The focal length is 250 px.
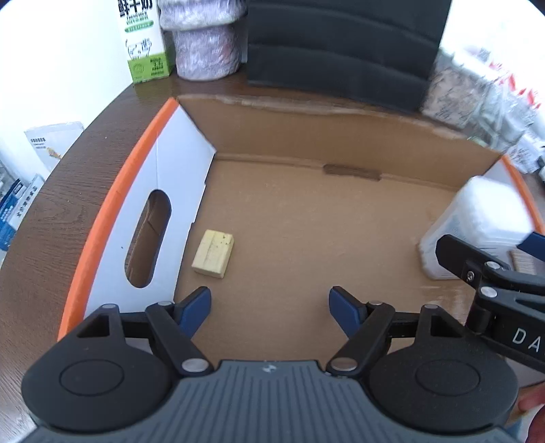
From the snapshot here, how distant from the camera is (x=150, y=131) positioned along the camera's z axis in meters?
0.152

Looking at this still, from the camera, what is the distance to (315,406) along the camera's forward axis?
0.044 metres

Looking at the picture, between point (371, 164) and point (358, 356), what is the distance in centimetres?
19.7

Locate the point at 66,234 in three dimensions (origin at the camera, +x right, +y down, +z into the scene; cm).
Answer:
(-20.2, 0.6, 19.2)

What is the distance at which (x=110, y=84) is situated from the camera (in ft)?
1.468

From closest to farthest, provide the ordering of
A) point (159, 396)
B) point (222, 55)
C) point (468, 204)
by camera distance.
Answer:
point (159, 396) < point (468, 204) < point (222, 55)

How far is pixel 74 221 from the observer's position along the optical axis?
0.200 meters

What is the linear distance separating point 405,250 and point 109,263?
212 mm

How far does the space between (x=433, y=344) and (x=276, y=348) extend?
4.43 inches

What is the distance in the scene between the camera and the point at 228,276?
17.9 centimetres

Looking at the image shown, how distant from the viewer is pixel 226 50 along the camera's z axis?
0.306 m

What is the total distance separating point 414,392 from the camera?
43mm

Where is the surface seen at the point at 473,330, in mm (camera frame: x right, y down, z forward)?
(77, 39, 68)

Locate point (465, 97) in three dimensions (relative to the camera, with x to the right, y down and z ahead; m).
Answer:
(0.286, -0.190, 0.252)

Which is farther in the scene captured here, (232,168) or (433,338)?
(232,168)

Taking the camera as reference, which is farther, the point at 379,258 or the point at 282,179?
the point at 282,179

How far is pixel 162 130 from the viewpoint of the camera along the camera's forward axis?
0.161 m

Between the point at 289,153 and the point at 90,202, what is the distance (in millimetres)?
206

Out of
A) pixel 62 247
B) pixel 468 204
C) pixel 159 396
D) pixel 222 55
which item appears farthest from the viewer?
pixel 222 55

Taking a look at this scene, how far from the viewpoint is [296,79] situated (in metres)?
0.309

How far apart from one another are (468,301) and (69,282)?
0.350m

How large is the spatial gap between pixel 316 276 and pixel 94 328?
0.480 ft

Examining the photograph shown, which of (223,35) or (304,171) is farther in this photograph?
(223,35)
